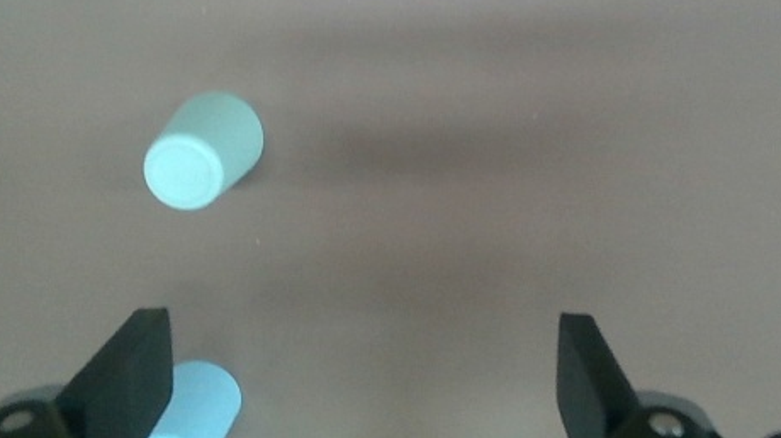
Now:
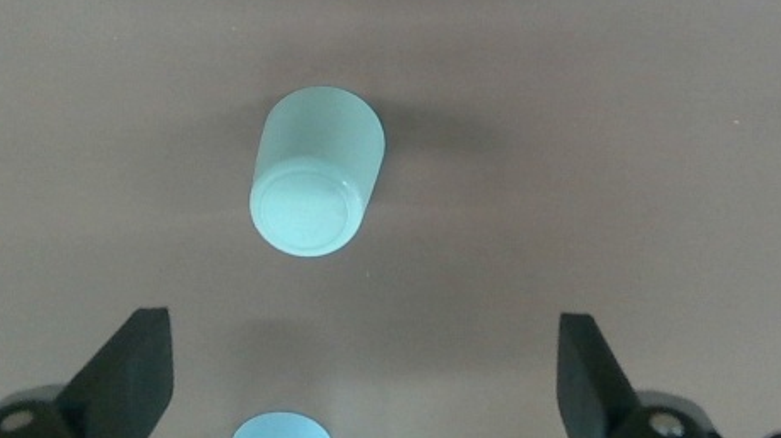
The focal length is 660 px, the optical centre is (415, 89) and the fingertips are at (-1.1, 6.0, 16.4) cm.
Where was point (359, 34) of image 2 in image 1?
[239, 52]
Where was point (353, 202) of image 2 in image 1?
[217, 167]
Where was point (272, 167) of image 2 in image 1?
[159, 142]
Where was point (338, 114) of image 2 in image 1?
[219, 108]
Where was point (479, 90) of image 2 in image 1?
[331, 93]
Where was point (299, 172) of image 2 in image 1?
[177, 144]
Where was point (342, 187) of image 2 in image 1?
[208, 155]
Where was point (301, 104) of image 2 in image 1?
[195, 102]
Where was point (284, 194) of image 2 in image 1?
[166, 160]
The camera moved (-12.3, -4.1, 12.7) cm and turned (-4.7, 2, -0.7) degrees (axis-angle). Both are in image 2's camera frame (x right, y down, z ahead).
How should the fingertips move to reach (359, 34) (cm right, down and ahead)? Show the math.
Match in image 1: (239, 52)
Lens distortion: small
Without the rotation = (239, 52) rotated by (4.7, -2, 0.7) degrees = (213, -6)
Disparity in x = 213 − 359 = -146 px
Pixels from centre = 213 − 415 = -202 px
Depth = (focal length × move right − pixels from centre × move ahead) ÷ disparity = (660 × (-12.3) − (-202) × 12.7) ÷ (-146) = (-8118 − (-2565.4)) ÷ (-146) = -5552.6 ÷ (-146) = 38.0 cm
Right of the camera = (x − centre x) × depth ÷ focal length = (359 − 415) × 38.0 ÷ 660 = -3.2 cm
Down from the camera = (y − centre y) × depth ÷ focal length = (34 − 89) × 38.0 ÷ 660 = -3.2 cm
Offset = (right, down, depth) − fingertips = (-3.2, -3.2, 38.0) − (-1.1, 6.0, 16.4) = (-2.1, -9.2, 21.6) cm
Between the fingers? no
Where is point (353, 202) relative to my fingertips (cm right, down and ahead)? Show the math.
Match in image 1: (217, 167)
Lens distortion: small
Without the rotation = (217, 167) rotated by (4.7, -2, 0.7) degrees = (192, 110)
Disparity in x = 192 − 353 = -161 px
Pixels from centre = 192 − 415 = -223 px
Depth = (focal length × move right − pixels from centre × move ahead) ÷ disparity = (660 × (-12.3) − (-223) × 12.7) ÷ (-161) = (-8118 − (-2832.1)) ÷ (-161) = -5285.9 ÷ (-161) = 32.8 cm
Right of the camera = (x − centre x) × depth ÷ focal length = (353 − 415) × 32.8 ÷ 660 = -3.1 cm
Down from the camera = (y − centre y) × depth ÷ focal length = (202 − 89) × 32.8 ÷ 660 = 5.6 cm
Offset = (right, down, depth) − fingertips = (-3.1, 5.6, 32.8) − (-1.1, 6.0, 16.4) = (-2.0, -0.4, 16.4) cm
Between the fingers? no
